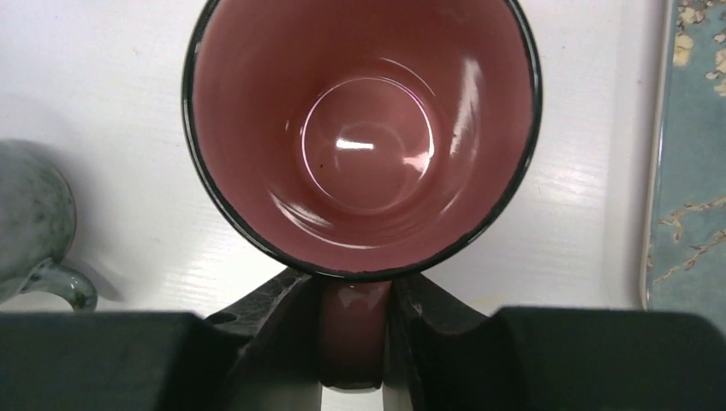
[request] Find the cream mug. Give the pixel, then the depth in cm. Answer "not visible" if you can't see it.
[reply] not visible
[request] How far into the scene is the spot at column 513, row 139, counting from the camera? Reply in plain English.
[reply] The spot at column 513, row 139 is at a depth of 9 centimeters.
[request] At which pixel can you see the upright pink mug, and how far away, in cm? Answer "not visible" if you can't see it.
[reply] column 365, row 145, 13 centimeters
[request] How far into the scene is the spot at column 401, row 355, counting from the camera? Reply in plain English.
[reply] Along the camera's viewing axis, the spot at column 401, row 355 is 8 centimeters out.
